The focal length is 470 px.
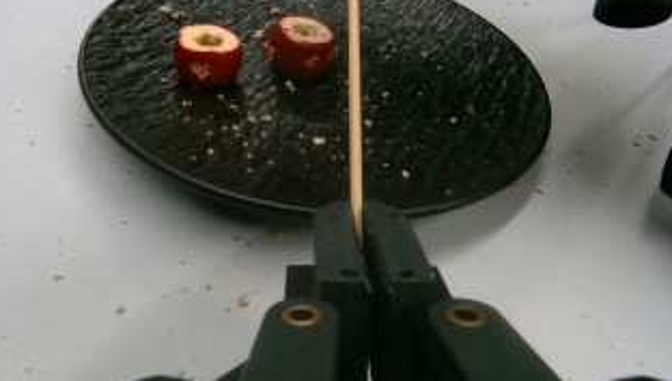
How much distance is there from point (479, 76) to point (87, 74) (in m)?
0.179

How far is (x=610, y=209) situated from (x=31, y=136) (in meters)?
0.242

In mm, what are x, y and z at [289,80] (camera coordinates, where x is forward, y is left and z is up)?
(222, 22, 52)

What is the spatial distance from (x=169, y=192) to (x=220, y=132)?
31 millimetres

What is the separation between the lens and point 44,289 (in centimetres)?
13.6

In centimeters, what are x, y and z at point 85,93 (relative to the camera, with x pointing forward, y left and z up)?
(16.9, 9.4, 3.6)

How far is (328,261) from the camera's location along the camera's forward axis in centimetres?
8.2

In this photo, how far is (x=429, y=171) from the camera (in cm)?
18.0

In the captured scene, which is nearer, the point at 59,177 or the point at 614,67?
the point at 59,177

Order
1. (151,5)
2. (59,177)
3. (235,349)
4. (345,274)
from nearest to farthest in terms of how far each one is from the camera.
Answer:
(345,274) → (235,349) → (59,177) → (151,5)

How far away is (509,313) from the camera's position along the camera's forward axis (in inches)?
6.20

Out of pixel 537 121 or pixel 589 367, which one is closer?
pixel 589 367

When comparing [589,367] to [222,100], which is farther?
[222,100]

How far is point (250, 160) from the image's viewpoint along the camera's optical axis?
17.0 cm

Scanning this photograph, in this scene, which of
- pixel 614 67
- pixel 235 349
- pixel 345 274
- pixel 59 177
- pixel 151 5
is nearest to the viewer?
pixel 345 274

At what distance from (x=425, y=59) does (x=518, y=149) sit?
0.085 metres

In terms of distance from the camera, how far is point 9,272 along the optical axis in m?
0.138

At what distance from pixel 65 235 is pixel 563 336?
0.169m

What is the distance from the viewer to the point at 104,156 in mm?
180

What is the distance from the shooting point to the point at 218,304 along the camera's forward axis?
0.142m

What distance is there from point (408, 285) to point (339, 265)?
13 mm

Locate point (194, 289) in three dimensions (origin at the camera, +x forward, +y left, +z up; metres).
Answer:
(0.145, 0.045, -0.032)

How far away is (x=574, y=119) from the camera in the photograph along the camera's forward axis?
9.91 inches
